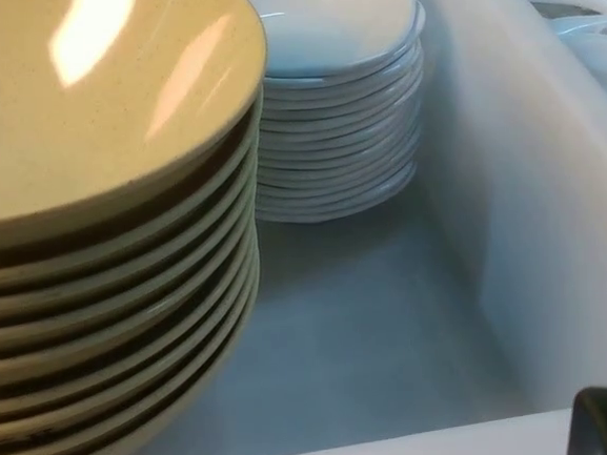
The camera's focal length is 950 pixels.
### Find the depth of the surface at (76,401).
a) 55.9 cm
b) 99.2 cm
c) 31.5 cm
c

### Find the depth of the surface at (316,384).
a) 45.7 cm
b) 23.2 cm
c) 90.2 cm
a

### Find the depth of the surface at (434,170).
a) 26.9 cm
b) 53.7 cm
b

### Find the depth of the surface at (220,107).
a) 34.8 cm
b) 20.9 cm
a

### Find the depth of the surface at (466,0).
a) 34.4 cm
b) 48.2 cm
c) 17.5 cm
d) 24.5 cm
b

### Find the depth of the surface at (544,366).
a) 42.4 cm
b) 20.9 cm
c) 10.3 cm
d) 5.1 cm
a

